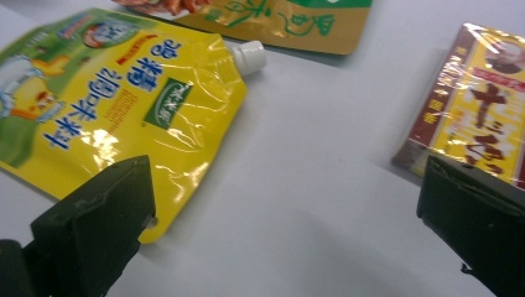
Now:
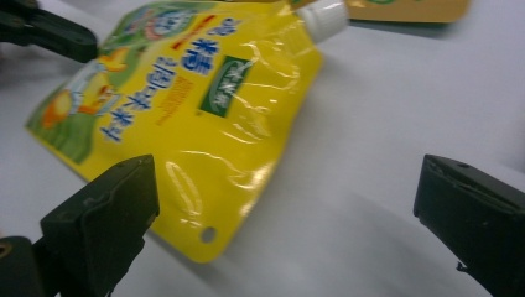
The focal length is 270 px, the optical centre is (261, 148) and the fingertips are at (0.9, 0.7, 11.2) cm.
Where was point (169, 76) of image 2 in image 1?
[112, 87]
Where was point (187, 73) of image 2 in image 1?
[132, 87]
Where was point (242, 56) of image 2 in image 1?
[183, 79]
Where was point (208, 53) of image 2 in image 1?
[153, 73]
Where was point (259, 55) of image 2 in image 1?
[197, 80]
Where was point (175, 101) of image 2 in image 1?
[120, 112]
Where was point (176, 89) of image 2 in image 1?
[121, 101]
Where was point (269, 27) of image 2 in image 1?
[205, 58]
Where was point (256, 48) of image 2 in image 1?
[195, 75]
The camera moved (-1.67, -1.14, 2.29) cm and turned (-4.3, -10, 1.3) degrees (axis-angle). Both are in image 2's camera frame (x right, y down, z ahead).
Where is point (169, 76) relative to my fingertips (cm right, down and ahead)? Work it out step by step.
In image 1: (112, 87)
Lens distortion: small
Without the rotation = (112, 87) rotated by (4.3, 10, -1.3) degrees = (165, 74)
Shift in x = 165 - 169 = -4 px, too small to triangulate
Estimated depth ≈ 15.8 cm
Right of the camera = (x - centre x) × depth / focal length = (169 - 261) × 15.8 / 270 = -5.4 cm
Down from the camera = (y - centre y) × depth / focal length = (76 - 148) × 15.8 / 270 = -4.2 cm
Offset = (right, down, depth) - fingertips = (-5.4, -4.2, 15.8) - (0.9, 0.7, 11.2) = (-6.3, -4.9, 4.6) cm
Would closing now pinch that exact spot? no
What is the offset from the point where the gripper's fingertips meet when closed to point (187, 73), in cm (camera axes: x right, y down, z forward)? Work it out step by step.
In image 1: (132, 87)
Lens distortion: small
Without the rotation = (132, 87) rotated by (4.3, 10, -1.3) degrees = (183, 72)
Shift in x = 183 - 187 = -4 px, too small to triangulate
Estimated depth ≈ 15.5 cm
Right of the camera = (x - centre x) × depth / focal length = (187 - 261) × 15.5 / 270 = -4.2 cm
Down from the camera = (y - centre y) × depth / focal length = (73 - 148) × 15.5 / 270 = -4.3 cm
Offset = (right, down, depth) - fingertips = (-4.2, -4.3, 15.5) - (0.9, 0.7, 11.2) = (-5.1, -5.0, 4.3) cm
Would closing now pinch that exact spot? no
